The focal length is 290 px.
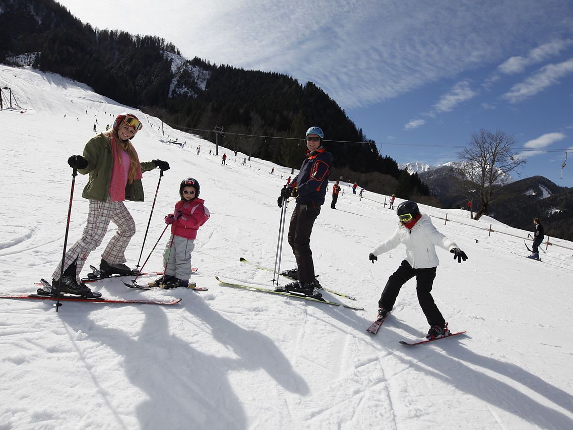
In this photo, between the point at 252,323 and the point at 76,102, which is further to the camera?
the point at 76,102

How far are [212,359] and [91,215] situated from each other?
1.95 metres

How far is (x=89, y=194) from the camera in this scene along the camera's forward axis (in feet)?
9.93

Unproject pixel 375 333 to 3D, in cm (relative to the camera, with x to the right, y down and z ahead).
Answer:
(100, 133, 323)

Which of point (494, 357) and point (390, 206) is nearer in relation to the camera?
point (494, 357)

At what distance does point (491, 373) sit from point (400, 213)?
71.0 inches

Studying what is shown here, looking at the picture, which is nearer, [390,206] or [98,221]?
[98,221]

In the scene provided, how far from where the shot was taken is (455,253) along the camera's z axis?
2.96 metres

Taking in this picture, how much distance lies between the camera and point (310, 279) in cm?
390

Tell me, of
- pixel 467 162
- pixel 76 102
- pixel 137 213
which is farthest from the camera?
pixel 76 102

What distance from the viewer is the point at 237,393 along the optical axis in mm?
2083

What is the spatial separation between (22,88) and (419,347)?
86310 mm

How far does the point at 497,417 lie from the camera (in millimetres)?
2235

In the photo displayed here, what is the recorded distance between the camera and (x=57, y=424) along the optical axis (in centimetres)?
165

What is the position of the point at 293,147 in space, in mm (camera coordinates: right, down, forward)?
(1228, -11887, 51678)

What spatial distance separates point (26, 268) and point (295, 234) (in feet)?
10.6

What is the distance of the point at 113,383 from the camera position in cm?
199

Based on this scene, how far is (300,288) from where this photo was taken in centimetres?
392

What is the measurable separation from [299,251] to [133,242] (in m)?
3.00

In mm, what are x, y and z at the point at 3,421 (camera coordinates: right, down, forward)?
(-1493, 1089, 1599)

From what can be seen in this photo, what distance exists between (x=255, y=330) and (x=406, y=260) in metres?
1.93

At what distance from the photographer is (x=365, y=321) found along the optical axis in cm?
353

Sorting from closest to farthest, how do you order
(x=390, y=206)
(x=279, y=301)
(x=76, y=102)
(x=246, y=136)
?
1. (x=279, y=301)
2. (x=390, y=206)
3. (x=246, y=136)
4. (x=76, y=102)
